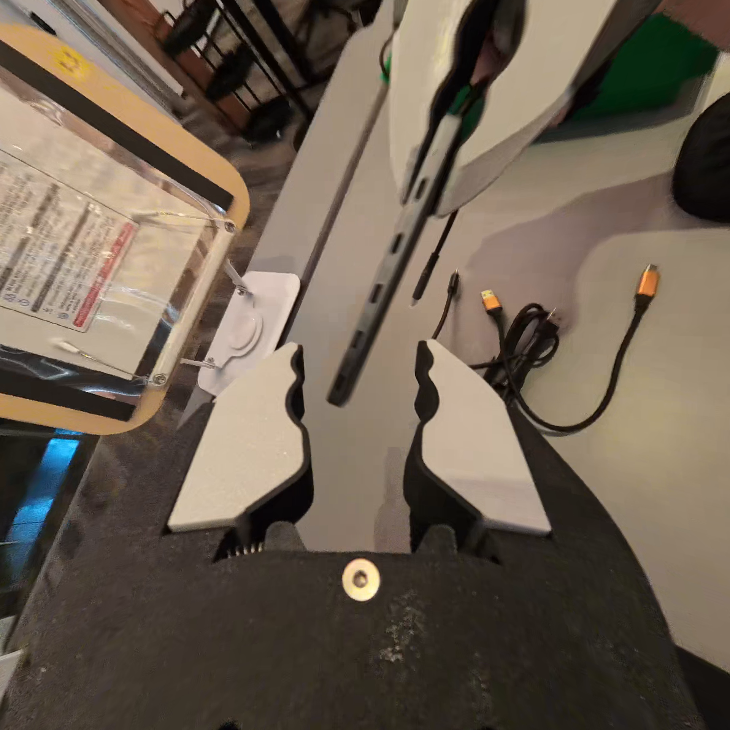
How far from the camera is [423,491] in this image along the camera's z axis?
71mm

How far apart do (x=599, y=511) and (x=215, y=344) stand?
571 mm

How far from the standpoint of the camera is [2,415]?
28.3 cm

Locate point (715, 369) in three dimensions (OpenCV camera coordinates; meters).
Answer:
(0.248, 0.003, 0.216)

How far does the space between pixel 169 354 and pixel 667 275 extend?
18.41 inches

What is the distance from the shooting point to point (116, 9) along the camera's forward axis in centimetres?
189.0

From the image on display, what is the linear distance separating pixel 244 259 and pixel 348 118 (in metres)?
1.627

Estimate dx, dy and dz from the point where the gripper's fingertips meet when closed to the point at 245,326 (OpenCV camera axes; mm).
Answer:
(-194, -55, 356)

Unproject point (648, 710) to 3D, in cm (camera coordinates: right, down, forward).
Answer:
(3.7, 4.5, 4.0)

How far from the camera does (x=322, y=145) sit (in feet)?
1.862

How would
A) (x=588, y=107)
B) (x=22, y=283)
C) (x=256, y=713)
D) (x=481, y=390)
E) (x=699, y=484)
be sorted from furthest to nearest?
(x=588, y=107) > (x=22, y=283) > (x=699, y=484) > (x=481, y=390) > (x=256, y=713)

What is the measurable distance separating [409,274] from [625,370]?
0.234 m

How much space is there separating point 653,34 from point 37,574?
3740mm

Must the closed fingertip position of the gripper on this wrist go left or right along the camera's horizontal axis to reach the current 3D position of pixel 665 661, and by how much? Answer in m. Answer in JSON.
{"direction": "right", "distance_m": 0.045}

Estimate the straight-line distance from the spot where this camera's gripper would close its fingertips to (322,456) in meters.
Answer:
0.254

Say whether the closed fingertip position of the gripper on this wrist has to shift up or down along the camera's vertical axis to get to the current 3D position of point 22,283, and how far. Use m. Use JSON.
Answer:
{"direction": "up", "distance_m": 0.066}

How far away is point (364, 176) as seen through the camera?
1.570 feet

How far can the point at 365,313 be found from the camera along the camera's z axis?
0.128 metres

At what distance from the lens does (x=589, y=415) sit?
245 mm

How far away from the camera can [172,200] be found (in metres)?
0.336

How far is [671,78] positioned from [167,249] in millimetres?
497

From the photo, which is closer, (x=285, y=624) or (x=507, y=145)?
(x=285, y=624)

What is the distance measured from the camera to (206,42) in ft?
12.226

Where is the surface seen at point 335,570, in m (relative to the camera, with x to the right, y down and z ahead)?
(-0.005, 0.034, 0.050)

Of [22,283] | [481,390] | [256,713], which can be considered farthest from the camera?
[22,283]

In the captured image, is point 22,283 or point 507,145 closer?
point 507,145

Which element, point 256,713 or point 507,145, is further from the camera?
point 507,145
